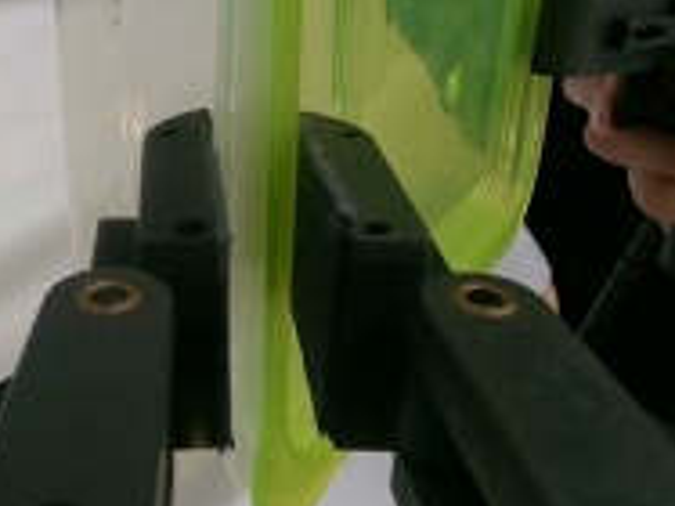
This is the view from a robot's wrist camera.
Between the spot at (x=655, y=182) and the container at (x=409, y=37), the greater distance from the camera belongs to the spot at (x=655, y=182).
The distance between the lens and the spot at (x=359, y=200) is 9.1 centimeters.
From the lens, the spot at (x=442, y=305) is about 8.0 centimeters away.
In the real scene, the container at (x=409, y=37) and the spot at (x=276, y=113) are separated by 9.9 centimeters, point to point.
